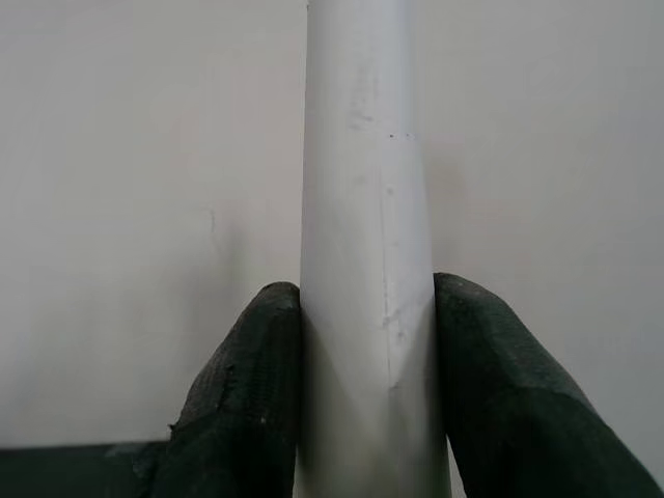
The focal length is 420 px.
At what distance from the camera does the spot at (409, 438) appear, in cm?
About 7.1 centimetres
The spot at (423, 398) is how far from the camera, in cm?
About 7.4 centimetres
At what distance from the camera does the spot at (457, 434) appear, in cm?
About 6.8 centimetres
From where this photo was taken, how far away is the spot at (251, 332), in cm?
About 7.1 centimetres
